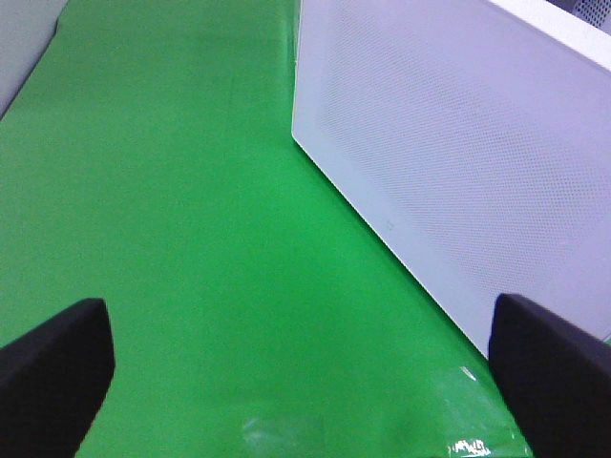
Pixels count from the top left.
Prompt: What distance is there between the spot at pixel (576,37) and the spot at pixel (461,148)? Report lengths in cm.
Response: 9.8 cm

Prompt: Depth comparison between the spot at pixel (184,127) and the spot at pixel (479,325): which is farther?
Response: the spot at pixel (184,127)

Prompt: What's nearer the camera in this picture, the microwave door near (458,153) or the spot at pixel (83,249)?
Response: the microwave door near (458,153)

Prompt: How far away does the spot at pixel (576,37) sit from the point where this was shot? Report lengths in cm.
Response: 24.2 cm

